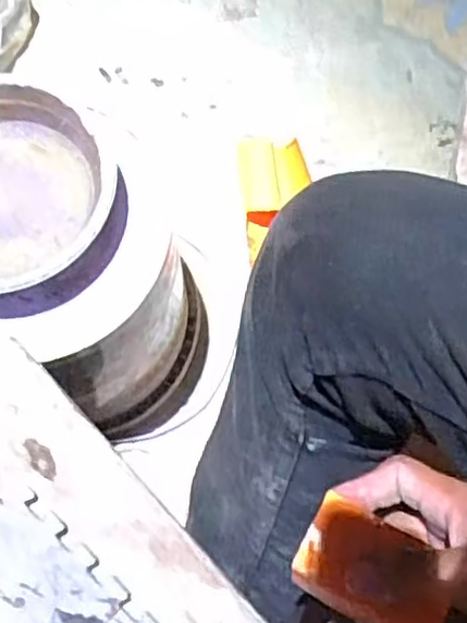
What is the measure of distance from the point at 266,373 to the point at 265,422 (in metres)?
0.038

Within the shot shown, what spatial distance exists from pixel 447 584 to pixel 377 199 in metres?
0.188

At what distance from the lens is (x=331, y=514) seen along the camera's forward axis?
1.289ft

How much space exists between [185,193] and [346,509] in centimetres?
72.4

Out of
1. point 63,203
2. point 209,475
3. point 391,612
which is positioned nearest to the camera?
point 391,612

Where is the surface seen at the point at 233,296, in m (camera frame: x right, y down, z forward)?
(-0.002, -0.023, 1.045)

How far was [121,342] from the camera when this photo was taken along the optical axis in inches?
28.90

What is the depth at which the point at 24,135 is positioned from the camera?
64.7cm

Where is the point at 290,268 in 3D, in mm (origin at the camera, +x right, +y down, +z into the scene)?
(30, -24, 400)

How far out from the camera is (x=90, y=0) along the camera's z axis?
1102 mm

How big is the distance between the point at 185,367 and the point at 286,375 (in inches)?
18.91

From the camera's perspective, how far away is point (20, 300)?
1.952 feet

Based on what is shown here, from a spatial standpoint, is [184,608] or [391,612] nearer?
[391,612]

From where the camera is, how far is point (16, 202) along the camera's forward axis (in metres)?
0.646

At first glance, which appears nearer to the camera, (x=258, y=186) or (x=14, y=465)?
(x=14, y=465)

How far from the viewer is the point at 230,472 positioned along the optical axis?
0.524 metres

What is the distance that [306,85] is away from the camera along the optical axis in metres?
1.081

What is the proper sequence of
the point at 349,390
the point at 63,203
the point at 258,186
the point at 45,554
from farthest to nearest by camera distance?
the point at 258,186 → the point at 63,203 → the point at 45,554 → the point at 349,390

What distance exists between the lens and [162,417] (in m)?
0.930

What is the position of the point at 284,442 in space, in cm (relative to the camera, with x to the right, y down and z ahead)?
(3.0, 8.1, 46.2)

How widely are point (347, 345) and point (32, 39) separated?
90.3cm

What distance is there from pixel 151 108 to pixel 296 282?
74.4cm

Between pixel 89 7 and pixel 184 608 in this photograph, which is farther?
pixel 89 7
